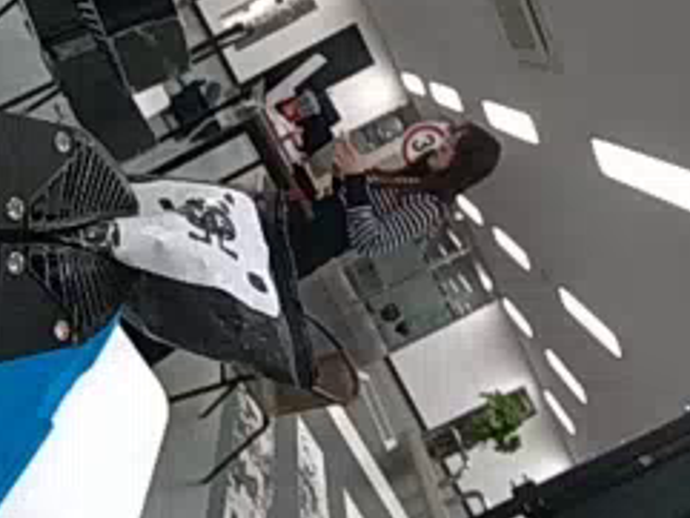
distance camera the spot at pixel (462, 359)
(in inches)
roughly 291.4 inches
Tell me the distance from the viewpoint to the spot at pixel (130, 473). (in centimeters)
roughly 65.9 centimeters
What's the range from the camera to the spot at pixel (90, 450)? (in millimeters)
roughly 614 millimeters
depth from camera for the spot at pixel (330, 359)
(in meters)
roughly 2.630 meters
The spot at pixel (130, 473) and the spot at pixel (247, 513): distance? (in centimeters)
roughly 236.5 centimeters
